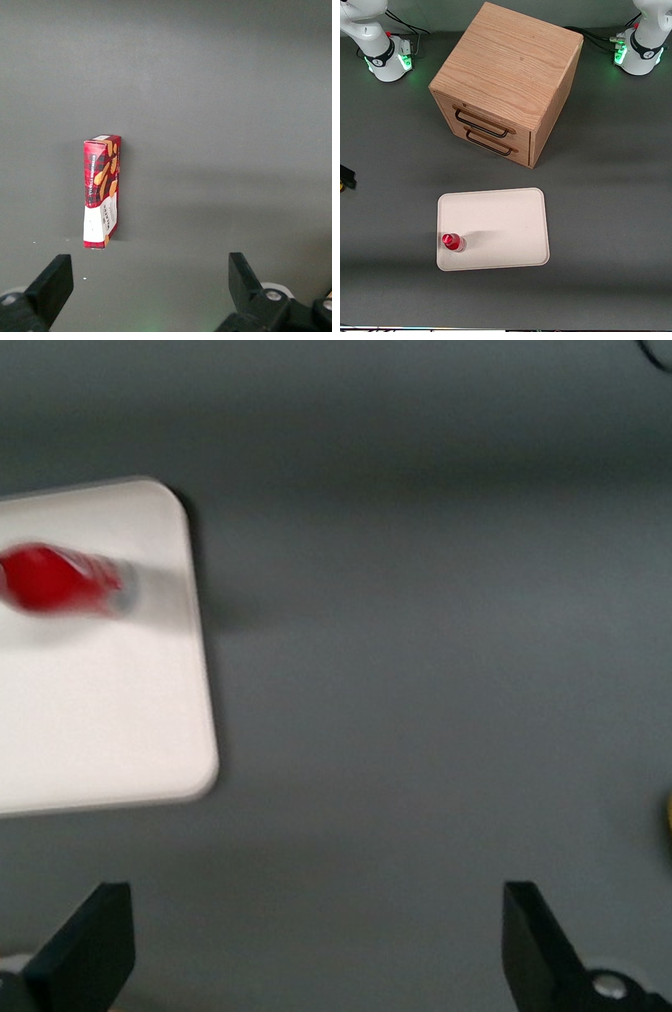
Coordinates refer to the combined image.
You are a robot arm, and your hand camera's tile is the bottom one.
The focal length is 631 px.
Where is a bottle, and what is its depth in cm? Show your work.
Pixel: (33, 577)
Opposite edges: (34, 612), (36, 542)
Size in pixels = sqrt((36 - 34)^2 + (612 - 542)^2) = 70 px
Physical size ≈ 4.7 cm
Depth = focal length * physical size / size in pixels = 631 * 4.7 / 70 = 42.4 cm
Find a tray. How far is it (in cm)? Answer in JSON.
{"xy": [17, 725], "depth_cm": 54.2}
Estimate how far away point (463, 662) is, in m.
0.51
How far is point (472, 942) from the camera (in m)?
0.53
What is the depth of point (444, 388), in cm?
49.4
